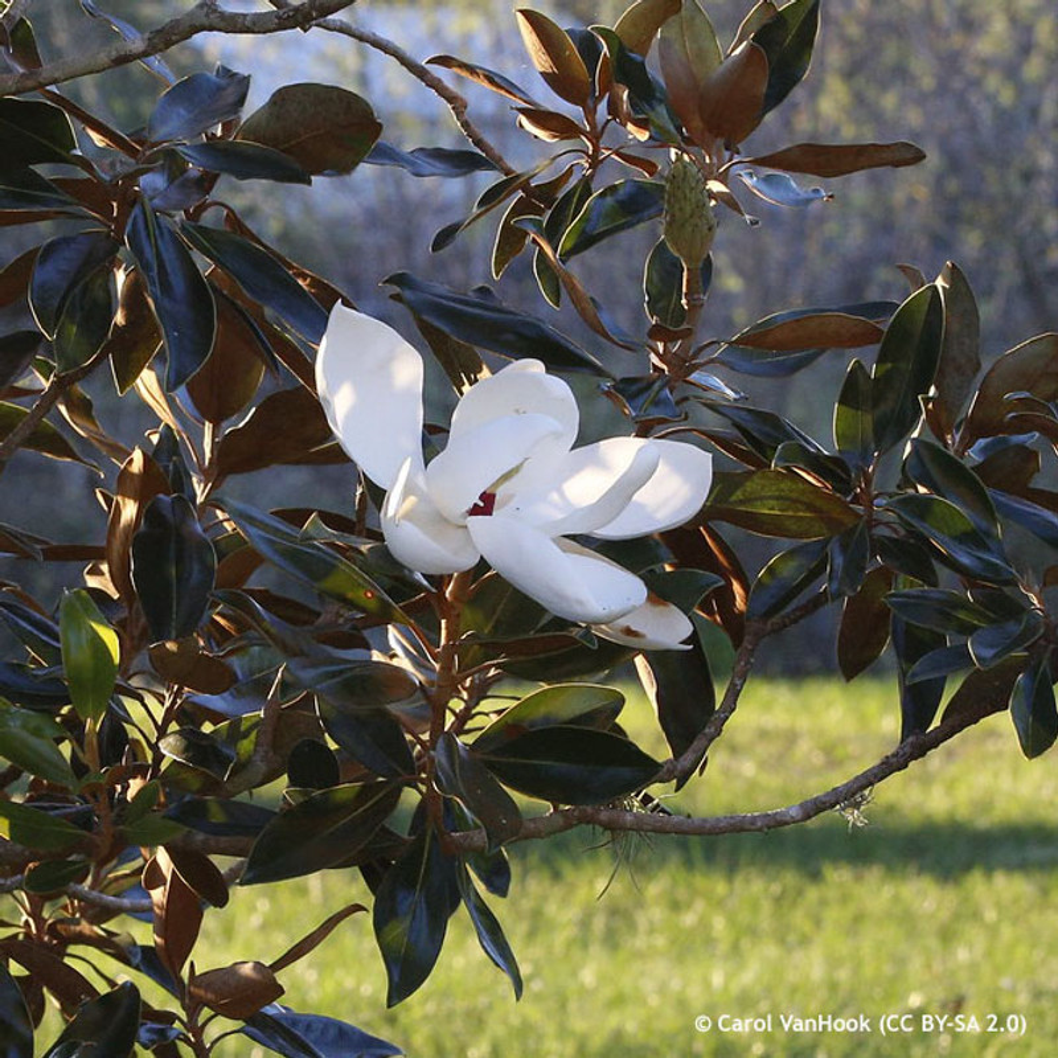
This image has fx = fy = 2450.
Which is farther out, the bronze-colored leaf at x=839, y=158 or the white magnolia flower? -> the bronze-colored leaf
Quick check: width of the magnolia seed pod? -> approx. 3 centimeters
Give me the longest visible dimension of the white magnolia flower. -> approx. 22 centimeters
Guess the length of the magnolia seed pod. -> approx. 6 centimeters
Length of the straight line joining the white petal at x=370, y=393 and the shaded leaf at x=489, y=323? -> approx. 16 centimeters
